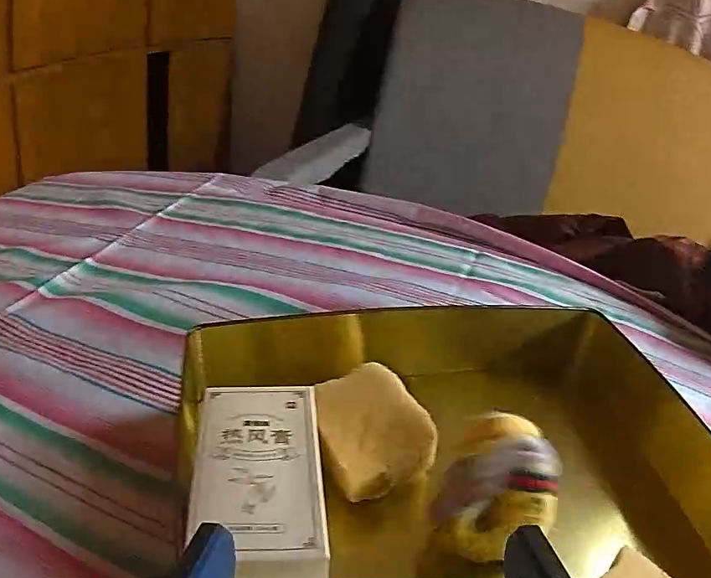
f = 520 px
**Question:** what depth is the striped tablecloth at column 36, row 346 at
Round it. Reply in plain English.
**Answer:** The striped tablecloth at column 36, row 346 has a depth from the camera of 13 in.

**Question:** distance camera the yellow sponge at column 371, row 430
Round it. Reply in plain English.
**Answer:** The camera sees the yellow sponge at column 371, row 430 at a depth of 9 in.

**Question:** From where this photo was taken, how far away is the white box at column 262, row 480? Round it. Reply in plain English.
**Answer:** The image puts the white box at column 262, row 480 at a depth of 7 in.

**Question:** how far past the gold tray at column 706, row 446 is the chair at column 572, row 120, depth-wise
Round it. Reply in plain English.
**Answer:** Behind the gold tray at column 706, row 446, at a greater camera distance, sits the chair at column 572, row 120, by 27 in.

